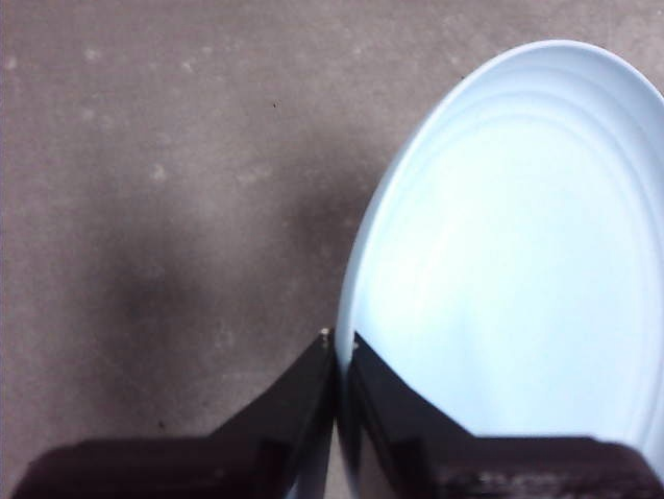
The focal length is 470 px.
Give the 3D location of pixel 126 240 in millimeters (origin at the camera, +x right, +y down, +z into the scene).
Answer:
(-154, -7, 360)

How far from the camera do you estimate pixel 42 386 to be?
30.2 centimetres

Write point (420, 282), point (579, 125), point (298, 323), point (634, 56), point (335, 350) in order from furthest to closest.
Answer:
point (634, 56) → point (298, 323) → point (579, 125) → point (420, 282) → point (335, 350)

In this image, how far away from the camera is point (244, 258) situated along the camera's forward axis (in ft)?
1.222

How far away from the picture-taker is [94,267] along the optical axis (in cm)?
34.4

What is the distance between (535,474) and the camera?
0.052 metres

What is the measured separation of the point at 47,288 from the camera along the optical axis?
0.331 metres

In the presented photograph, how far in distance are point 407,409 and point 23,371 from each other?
1.000 ft

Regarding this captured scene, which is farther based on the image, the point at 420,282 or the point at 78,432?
the point at 78,432

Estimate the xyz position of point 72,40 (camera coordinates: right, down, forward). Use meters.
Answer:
(-0.237, -0.192, 0.439)

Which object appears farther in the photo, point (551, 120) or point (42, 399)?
point (42, 399)

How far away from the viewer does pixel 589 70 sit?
17.3cm

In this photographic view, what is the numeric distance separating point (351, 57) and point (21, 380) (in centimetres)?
41.6

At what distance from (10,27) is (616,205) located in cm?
50.5

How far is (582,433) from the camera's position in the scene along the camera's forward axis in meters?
0.200

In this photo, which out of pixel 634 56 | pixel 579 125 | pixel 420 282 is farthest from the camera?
pixel 634 56

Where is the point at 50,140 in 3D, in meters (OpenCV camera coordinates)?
(-0.226, -0.088, 0.386)

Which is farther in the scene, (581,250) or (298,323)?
(298,323)

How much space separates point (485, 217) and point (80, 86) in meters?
0.388

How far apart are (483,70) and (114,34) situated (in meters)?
0.426

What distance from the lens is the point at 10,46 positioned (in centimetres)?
42.1

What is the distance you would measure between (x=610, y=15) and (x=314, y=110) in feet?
1.647

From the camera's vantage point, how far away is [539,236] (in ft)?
0.619
